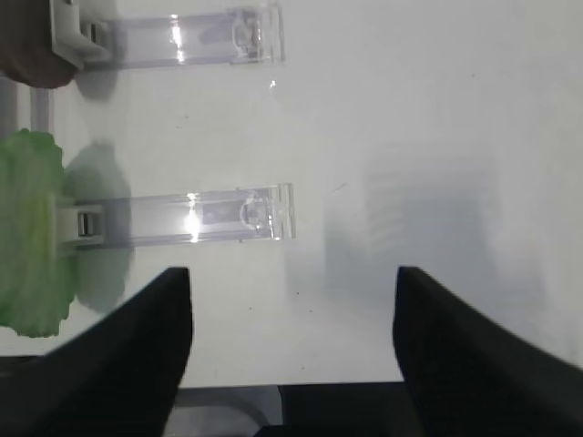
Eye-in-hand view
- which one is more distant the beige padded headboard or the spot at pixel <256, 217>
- I can't answer that: there isn't a beige padded headboard in the photo.
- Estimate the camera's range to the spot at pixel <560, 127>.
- ~30.3 cm
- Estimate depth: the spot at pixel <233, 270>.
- ~30.6 cm
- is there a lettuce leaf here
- yes
